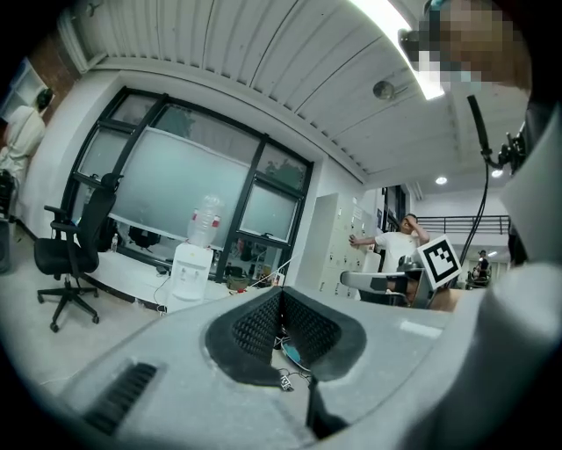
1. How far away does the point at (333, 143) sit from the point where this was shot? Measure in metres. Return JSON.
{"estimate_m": 1.968}
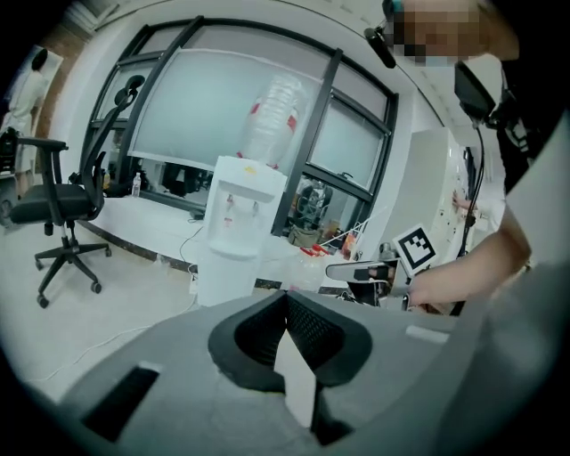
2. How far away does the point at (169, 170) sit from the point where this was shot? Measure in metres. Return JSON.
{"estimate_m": 0.956}
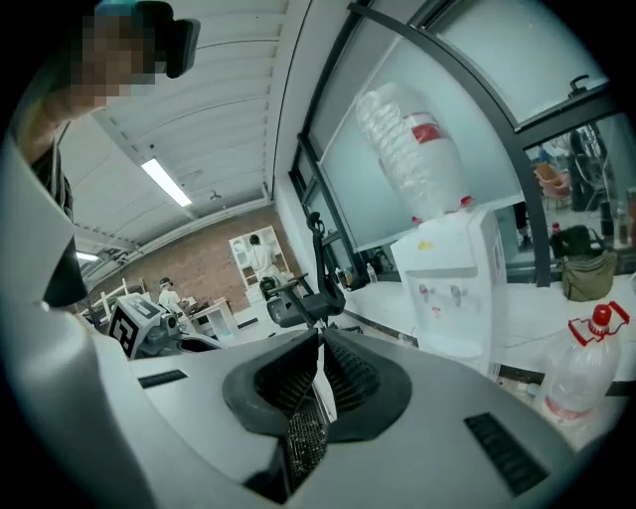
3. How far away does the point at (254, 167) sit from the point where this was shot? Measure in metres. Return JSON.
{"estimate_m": 2.405}
